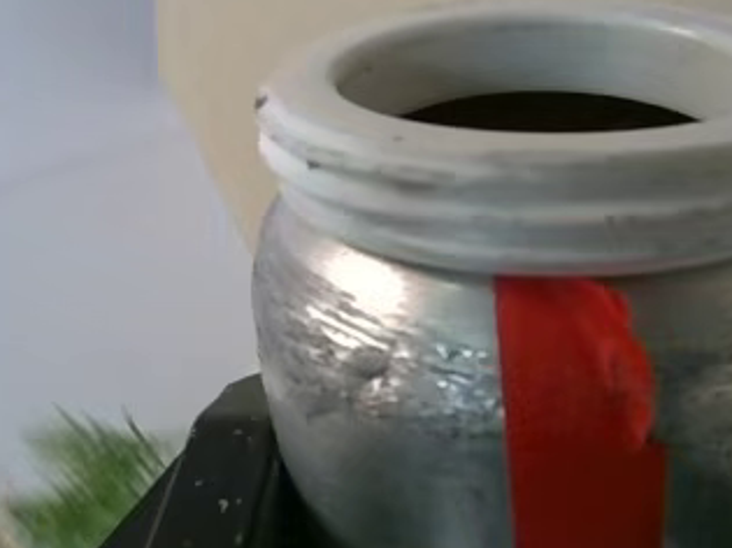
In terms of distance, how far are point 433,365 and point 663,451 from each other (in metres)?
0.016

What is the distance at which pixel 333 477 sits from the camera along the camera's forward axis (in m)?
0.065

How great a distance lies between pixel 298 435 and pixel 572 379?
2.2 cm

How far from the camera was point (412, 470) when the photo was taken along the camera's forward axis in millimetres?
60

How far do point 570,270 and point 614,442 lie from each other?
0.011 meters

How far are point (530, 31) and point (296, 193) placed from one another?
25 millimetres

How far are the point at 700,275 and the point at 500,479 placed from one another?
0.060 ft

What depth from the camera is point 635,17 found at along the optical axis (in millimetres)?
71

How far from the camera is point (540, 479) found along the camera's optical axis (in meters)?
0.057

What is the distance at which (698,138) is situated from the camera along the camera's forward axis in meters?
0.055

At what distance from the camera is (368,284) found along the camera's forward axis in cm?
6.0

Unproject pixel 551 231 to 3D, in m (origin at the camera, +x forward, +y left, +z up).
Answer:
(0.054, -0.011, 0.003)

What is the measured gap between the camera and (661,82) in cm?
7.2

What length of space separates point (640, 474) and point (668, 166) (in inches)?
0.77

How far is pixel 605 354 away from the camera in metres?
0.055

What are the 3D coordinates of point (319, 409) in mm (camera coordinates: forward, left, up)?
(64, 3, -10)

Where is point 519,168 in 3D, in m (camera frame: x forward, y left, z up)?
(0.054, -0.009, 0.006)

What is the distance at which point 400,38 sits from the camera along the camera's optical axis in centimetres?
7.3
